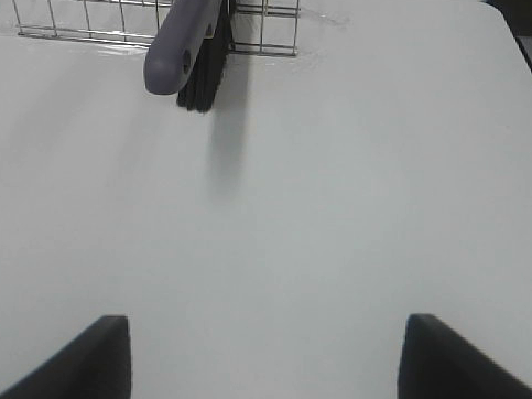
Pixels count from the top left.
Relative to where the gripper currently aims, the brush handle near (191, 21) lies 1.9 inches to the left and 2.3 inches up.
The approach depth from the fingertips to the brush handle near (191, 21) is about 12.6 inches.
